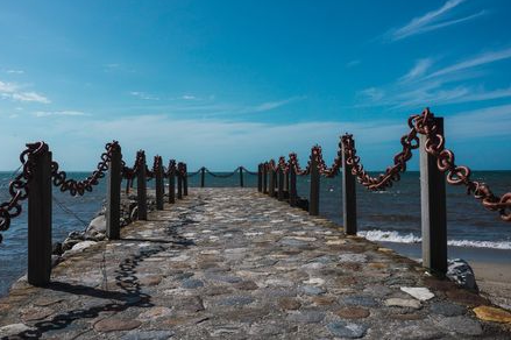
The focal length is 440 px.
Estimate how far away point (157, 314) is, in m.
3.547
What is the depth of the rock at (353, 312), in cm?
350.6
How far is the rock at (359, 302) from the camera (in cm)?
378.7
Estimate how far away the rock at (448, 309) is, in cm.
353.4
